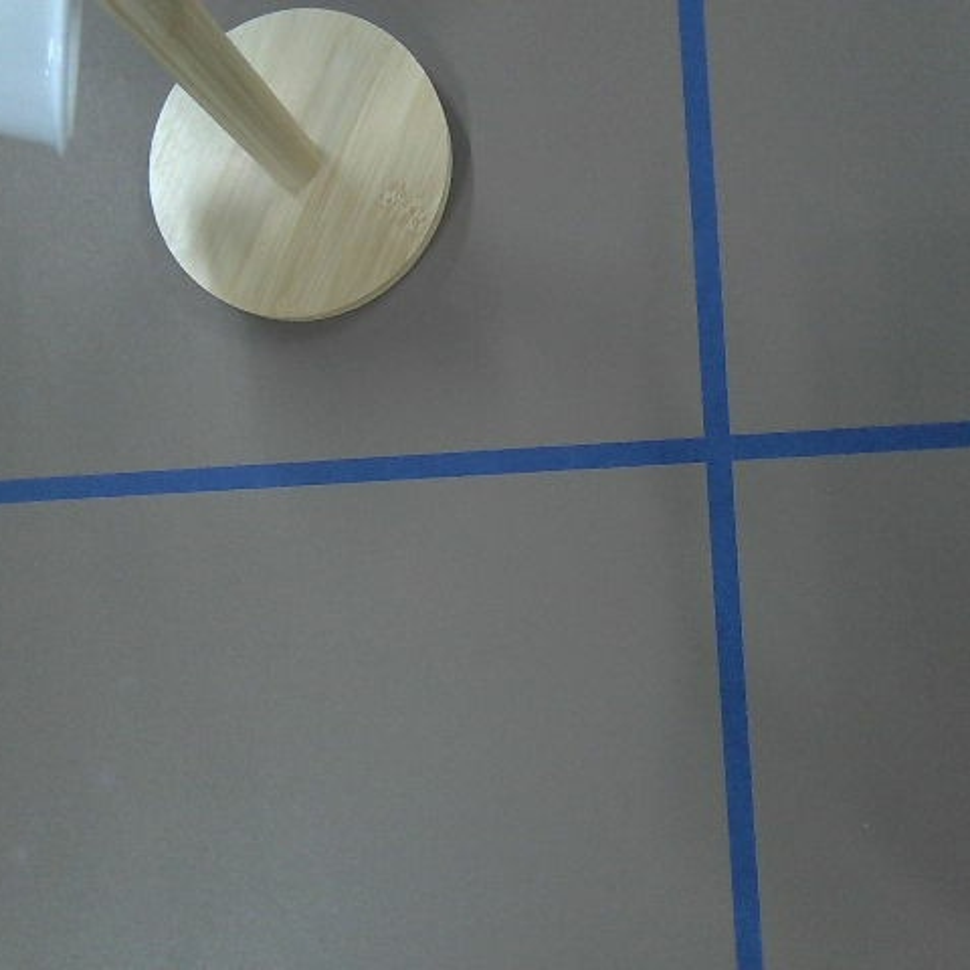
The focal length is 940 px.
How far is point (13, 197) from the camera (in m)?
0.413
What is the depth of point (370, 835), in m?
0.382
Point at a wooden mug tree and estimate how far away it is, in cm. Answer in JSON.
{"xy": [298, 211], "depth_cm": 38.0}
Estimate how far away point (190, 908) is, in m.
0.391
